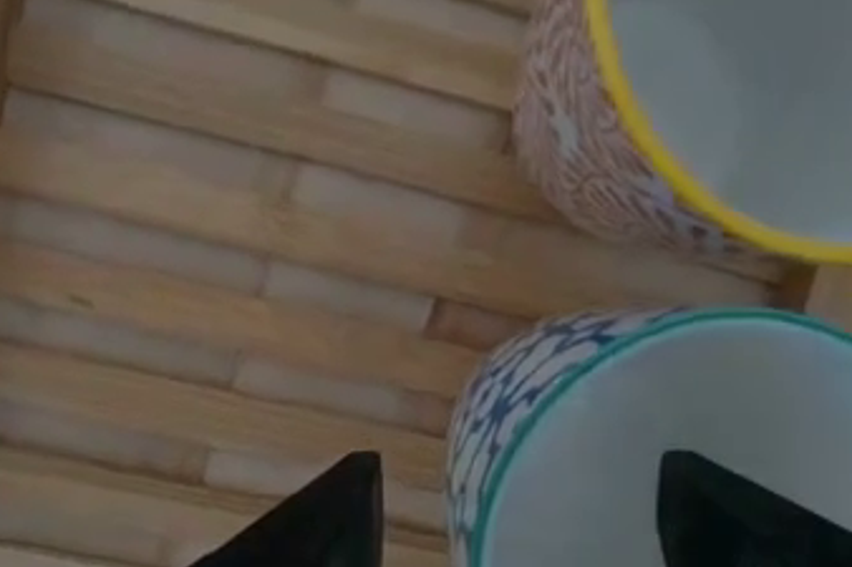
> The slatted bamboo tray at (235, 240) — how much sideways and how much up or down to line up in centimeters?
To point right at the slatted bamboo tray at (235, 240), I need to shift 7.1 cm left and 0.7 cm up.
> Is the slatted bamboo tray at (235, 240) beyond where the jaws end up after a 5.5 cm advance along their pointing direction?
yep
